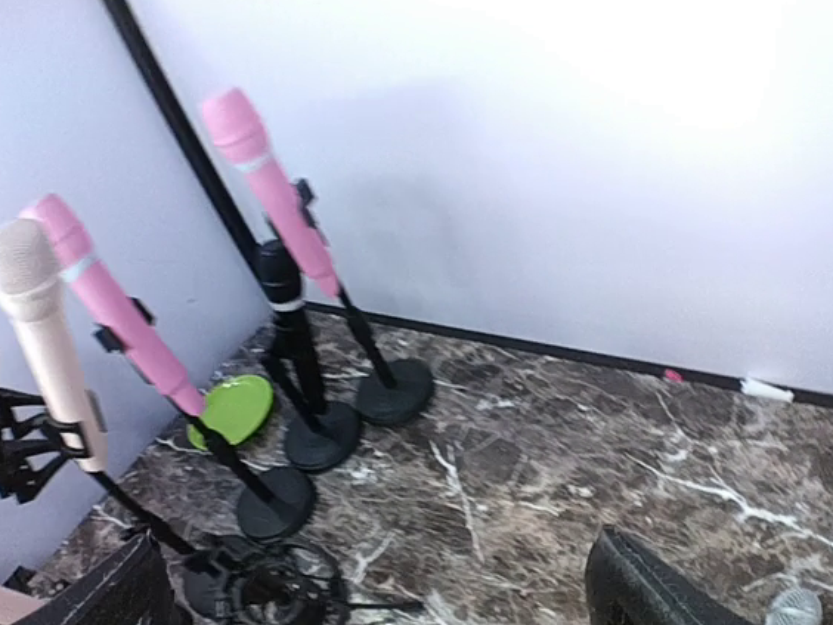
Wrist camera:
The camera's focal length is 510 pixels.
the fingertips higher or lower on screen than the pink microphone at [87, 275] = lower
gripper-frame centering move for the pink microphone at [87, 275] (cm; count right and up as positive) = (-23.4, -4.1)
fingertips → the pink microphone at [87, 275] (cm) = 36.4
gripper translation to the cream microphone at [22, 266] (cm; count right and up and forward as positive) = (-20.5, 0.7, 16.6)
